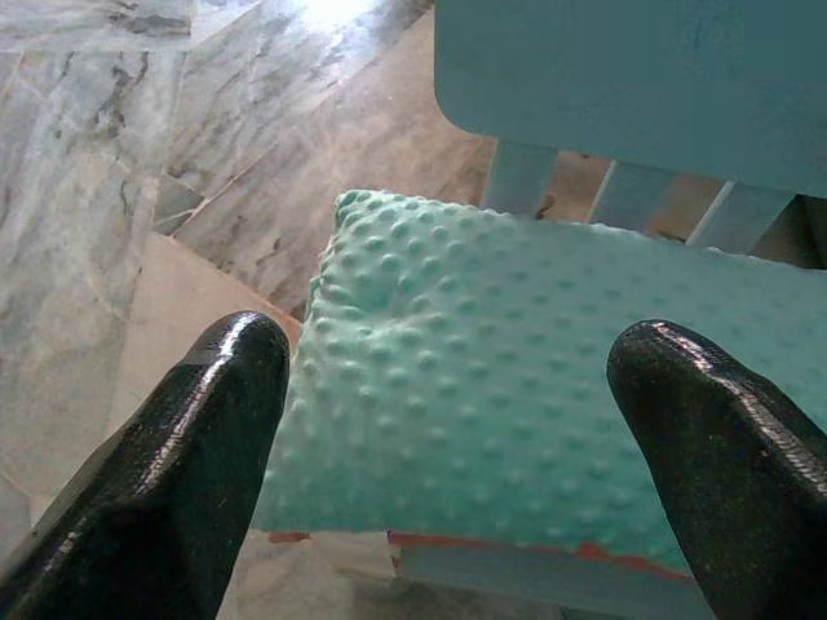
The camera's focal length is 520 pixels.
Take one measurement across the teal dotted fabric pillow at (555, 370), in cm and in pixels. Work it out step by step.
Physical span ~ 21.7 cm
Edges: (529, 544), (578, 225)
Span in pixels = sqrt((578 - 529)**2 + (544 - 225)**2) = 323 px
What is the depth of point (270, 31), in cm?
115.4
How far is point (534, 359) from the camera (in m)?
0.304
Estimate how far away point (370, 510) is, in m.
0.297
